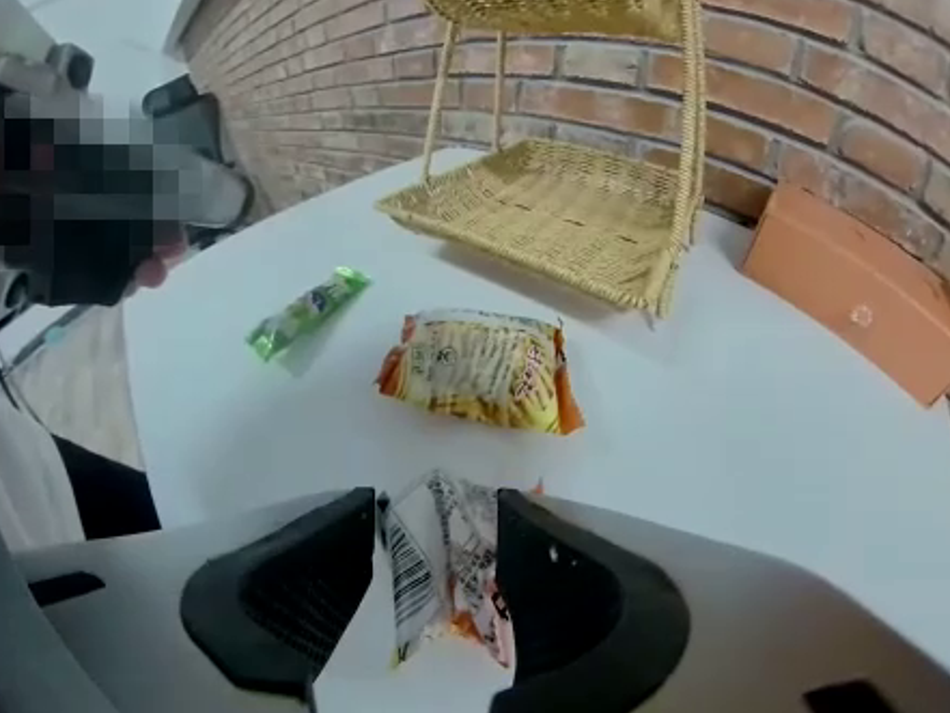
The estimated distance from the basket near column 599, row 220 to the orange-yellow packet near column 481, row 367 is 22.4 centimeters.
The longest visible dimension of the orange-yellow packet is 8.6 centimeters.
The physical width of the orange-yellow packet comes out to 5.4 centimeters.
Between the orange-yellow packet and the basket, the one closer to the camera is the orange-yellow packet.
